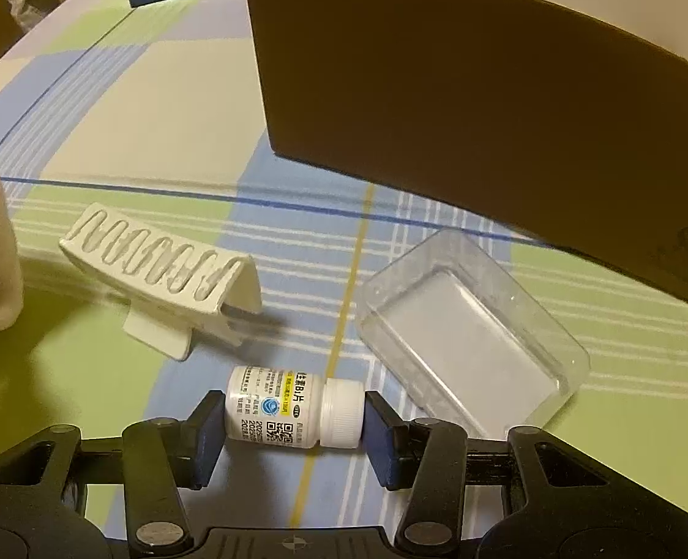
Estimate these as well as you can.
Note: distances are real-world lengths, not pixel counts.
Please estimate how far point <676, 326> lies from point <104, 308>. Roughly is fine. Don't use digits. two hundred ninety millimetres
Depth reading at point <189, 479>? Roughly is fine. Don't use digits. eighty-nine millimetres
What's the distance to point <676, 326> from the camera position? Roughly is fine. Don't use digits. one hundred ninety-three millimetres
How far away from the viewer does point <179, 376> sit? Roughly is fine. Don't use digits. one hundred seventy-nine millimetres
What is the distance between the camera and point <584, 411>? Roughly is fine. Don't use digits. one hundred seventy-two millimetres
Is point <104, 308> more in the foreground than point <405, 201>? yes
